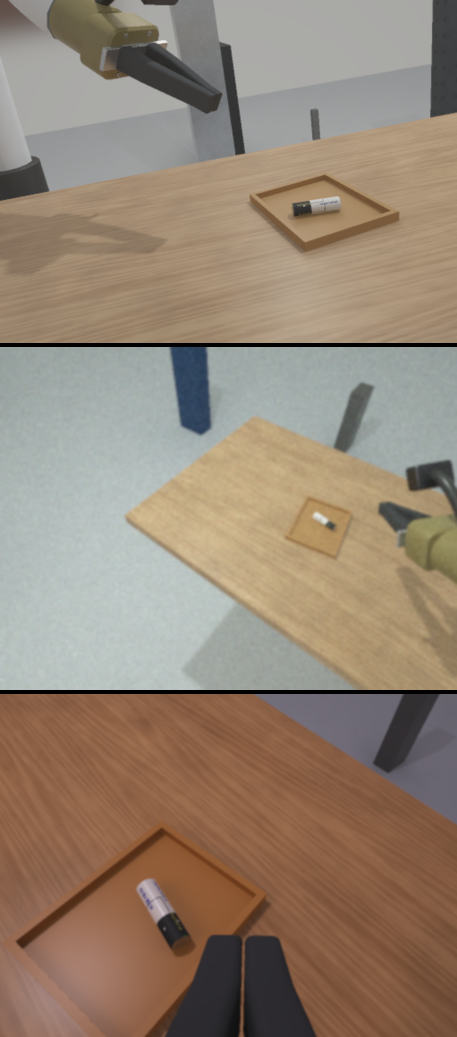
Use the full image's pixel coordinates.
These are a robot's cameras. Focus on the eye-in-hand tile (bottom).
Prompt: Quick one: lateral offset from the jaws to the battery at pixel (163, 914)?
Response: Left 54 mm

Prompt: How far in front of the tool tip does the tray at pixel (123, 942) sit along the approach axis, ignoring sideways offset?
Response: ~111 mm

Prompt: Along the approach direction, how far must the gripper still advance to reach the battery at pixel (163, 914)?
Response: ~117 mm

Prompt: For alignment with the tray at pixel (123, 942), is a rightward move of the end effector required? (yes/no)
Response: No

